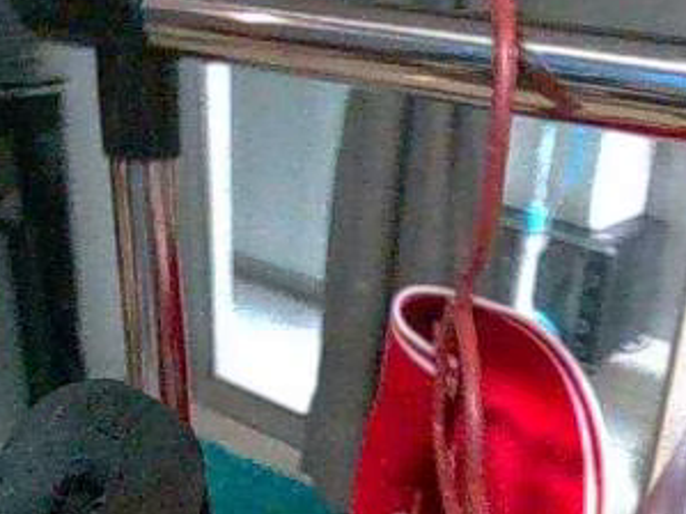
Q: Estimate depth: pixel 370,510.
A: It's 35.9 cm away.
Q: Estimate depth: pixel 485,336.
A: It's 31.5 cm away.
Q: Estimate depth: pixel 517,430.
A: It's 29.6 cm away.
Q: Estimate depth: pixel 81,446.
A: It's 8.4 cm away.
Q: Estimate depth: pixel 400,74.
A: It's 25.7 cm away.
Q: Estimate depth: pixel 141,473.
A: It's 8.2 cm away.
